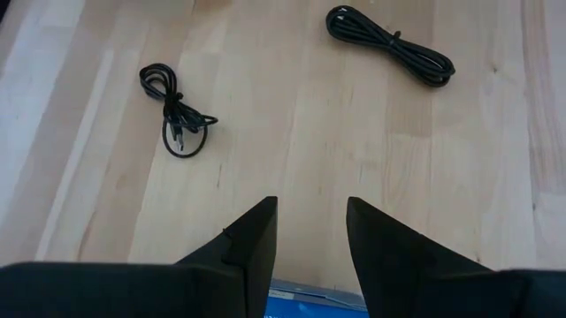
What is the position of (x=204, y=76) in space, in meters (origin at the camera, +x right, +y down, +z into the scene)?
(-0.093, -0.099, 0.330)

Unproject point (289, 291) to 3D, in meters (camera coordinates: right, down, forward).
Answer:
(0.004, 0.112, 0.246)

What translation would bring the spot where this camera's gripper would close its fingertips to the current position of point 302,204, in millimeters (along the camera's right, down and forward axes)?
(7, 23, 174)

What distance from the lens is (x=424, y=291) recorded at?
56 mm

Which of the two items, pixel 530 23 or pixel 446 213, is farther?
pixel 530 23

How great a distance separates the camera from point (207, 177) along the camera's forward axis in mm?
296

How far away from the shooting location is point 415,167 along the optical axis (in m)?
0.287

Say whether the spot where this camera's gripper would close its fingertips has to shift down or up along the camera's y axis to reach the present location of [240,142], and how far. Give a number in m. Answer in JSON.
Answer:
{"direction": "up", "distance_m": 0.039}

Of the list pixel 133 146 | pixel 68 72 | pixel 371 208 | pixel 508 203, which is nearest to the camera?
pixel 371 208

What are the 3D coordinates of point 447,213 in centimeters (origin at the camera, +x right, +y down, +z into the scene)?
(15.5, 4.9, 27.3)

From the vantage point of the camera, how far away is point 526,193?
0.274m

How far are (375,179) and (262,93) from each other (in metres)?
0.153

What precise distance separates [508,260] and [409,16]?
0.280 meters

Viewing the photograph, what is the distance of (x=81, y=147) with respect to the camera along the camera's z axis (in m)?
0.314

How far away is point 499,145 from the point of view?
0.947 feet

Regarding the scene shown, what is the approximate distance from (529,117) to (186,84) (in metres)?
0.373

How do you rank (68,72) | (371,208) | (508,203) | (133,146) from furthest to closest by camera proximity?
1. (68,72)
2. (133,146)
3. (508,203)
4. (371,208)

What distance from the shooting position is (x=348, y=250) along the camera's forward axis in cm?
26.9

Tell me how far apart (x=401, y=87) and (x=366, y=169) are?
10.2cm

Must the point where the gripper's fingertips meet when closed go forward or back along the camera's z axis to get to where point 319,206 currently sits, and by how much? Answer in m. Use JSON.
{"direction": "forward", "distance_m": 0.172}

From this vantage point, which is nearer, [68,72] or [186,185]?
[186,185]

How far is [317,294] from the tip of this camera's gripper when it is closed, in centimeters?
17.6

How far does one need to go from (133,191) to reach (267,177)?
5.56 inches

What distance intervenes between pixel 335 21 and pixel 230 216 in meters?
0.240

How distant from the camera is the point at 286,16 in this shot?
1.136 feet

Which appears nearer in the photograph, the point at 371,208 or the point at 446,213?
the point at 371,208

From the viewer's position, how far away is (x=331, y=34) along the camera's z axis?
0.323 metres
